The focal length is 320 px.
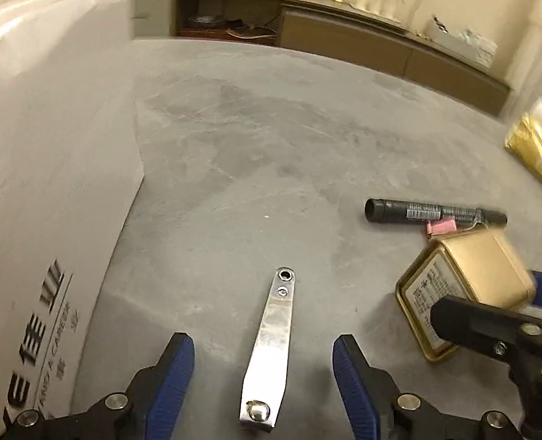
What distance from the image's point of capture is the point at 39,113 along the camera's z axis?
6.6 cm

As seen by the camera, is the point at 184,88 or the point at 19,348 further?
the point at 184,88

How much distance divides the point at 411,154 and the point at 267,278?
0.617 ft

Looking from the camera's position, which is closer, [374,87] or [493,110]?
[374,87]

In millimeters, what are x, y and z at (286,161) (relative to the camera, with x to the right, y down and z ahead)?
(11, -41, 216)

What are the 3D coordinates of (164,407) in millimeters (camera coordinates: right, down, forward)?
(-31, 53, 75)

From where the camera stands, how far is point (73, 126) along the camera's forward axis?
87 mm

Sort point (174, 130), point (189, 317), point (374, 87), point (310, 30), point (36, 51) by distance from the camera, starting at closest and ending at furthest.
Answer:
1. point (36, 51)
2. point (189, 317)
3. point (174, 130)
4. point (374, 87)
5. point (310, 30)

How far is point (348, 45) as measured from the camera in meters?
1.200

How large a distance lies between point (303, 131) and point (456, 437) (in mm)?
231

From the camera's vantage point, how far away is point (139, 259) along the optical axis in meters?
0.145

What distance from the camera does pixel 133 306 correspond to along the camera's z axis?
0.128m

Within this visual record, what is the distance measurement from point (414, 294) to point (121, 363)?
0.136 metres

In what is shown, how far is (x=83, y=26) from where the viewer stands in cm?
7.3

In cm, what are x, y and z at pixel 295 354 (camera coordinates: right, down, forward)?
(1.0, 5.6, 12.5)

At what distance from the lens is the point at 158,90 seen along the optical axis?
273 millimetres

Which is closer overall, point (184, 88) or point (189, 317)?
point (189, 317)

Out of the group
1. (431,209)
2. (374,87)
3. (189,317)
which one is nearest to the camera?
(189,317)

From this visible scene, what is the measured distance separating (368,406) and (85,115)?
129 mm

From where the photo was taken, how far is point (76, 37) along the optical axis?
72 mm

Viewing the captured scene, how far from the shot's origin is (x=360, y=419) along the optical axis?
72 mm

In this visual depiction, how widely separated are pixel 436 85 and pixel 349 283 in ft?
4.904

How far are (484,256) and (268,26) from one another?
1.637 meters
